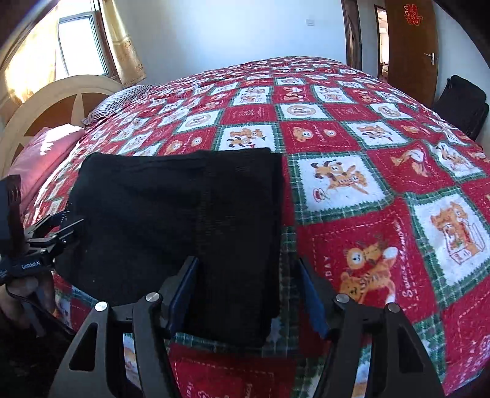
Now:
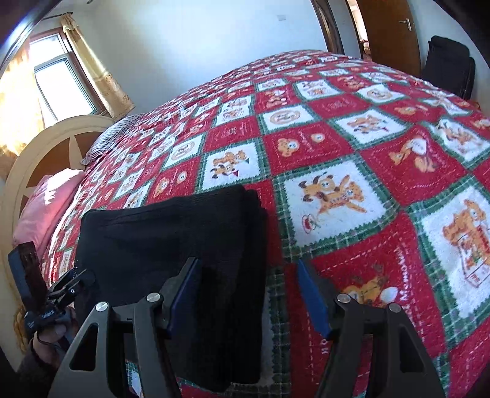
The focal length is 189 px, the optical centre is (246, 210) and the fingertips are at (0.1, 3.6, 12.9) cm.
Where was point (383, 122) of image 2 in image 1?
[389, 133]
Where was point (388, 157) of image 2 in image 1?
[390, 159]
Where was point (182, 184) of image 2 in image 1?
[197, 147]
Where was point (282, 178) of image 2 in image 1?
[296, 156]
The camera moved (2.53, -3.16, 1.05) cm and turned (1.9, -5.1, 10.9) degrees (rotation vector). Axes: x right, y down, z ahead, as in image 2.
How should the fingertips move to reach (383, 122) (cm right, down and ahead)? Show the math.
Match in image 1: (389, 133)
Lens distortion: too large to triangulate
Estimated depth: about 17.6 cm
Right of the camera: about 17.8 cm
Down from the camera: about -11.5 cm
Offset = (right, down, depth) - fingertips = (17.8, -11.5, 17.6) - (0.1, 3.6, 12.9) = (17.7, -15.1, 4.7) cm
Is that point where the fingertips would close? no
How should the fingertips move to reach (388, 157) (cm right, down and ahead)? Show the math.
Match in image 1: (390, 159)
Lens distortion: too large to triangulate
Estimated depth: about 13.7 cm
Right of the camera: about 13.5 cm
Down from the camera: about -5.1 cm
Offset = (right, down, depth) - fingertips = (13.5, -5.1, 13.7) - (0.1, 3.6, 12.9) = (13.4, -8.7, 0.8) cm
Is that point where the fingertips would close? no
